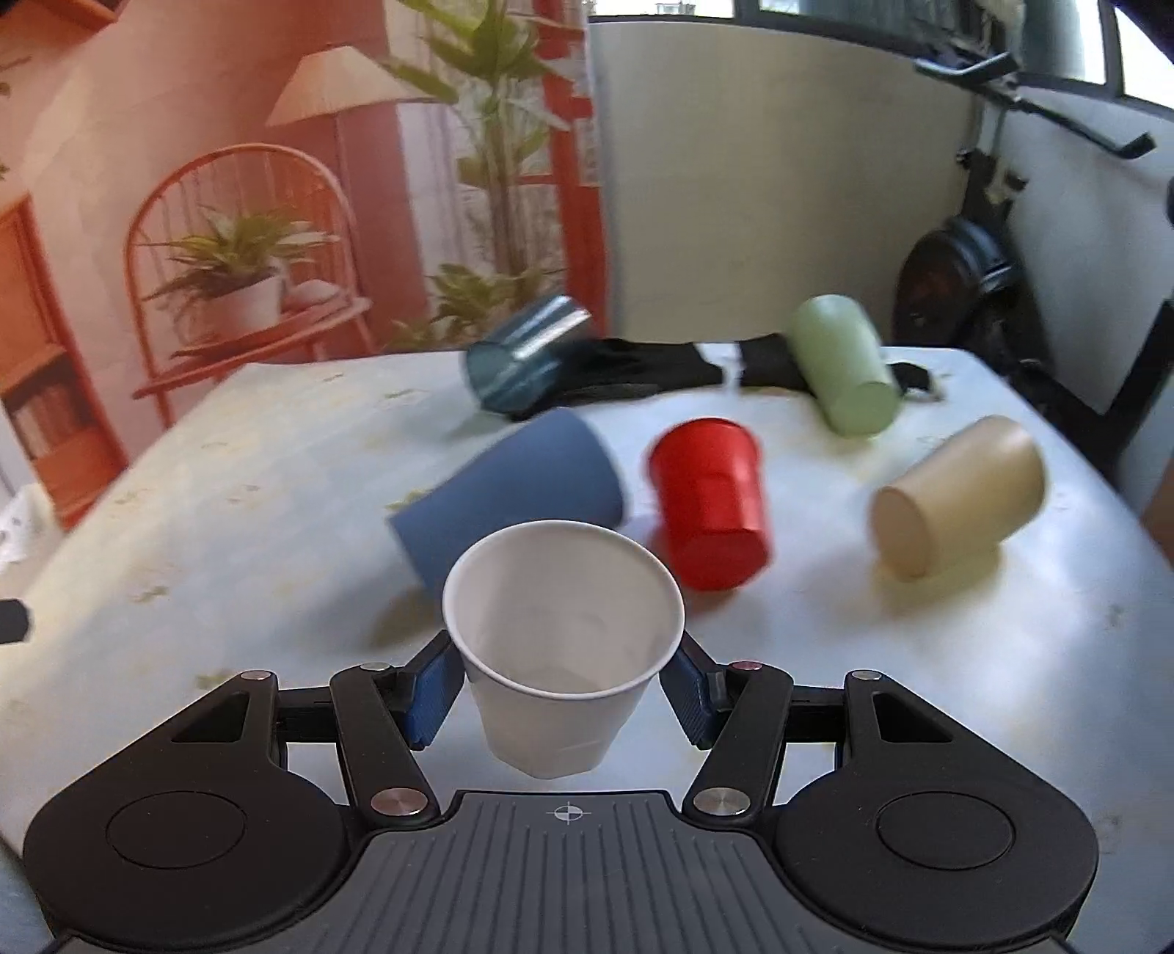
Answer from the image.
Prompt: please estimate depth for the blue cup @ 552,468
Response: 25 cm.

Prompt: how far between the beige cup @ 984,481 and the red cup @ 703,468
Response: 15 cm.

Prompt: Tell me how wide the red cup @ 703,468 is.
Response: 5 cm.

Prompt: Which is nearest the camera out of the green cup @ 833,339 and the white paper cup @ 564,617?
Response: The white paper cup.

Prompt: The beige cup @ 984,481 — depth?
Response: 22 cm.

